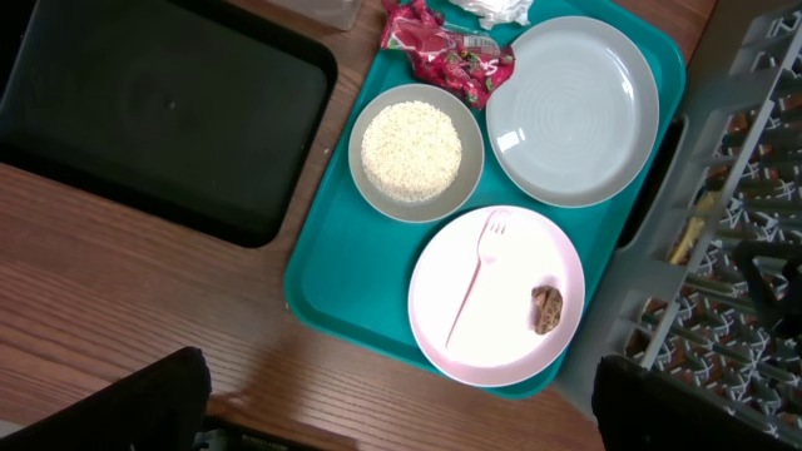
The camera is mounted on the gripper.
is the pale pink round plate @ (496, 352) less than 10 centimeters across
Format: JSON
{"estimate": false}

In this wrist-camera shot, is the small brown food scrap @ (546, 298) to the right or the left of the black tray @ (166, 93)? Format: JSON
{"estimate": "right"}

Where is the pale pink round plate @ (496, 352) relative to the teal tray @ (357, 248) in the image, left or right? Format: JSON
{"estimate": "right"}

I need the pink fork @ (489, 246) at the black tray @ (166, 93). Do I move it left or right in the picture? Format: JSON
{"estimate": "left"}

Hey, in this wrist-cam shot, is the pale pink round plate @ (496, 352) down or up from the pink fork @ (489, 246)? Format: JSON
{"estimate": "down"}

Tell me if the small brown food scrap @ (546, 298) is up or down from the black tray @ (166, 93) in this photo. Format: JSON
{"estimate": "down"}

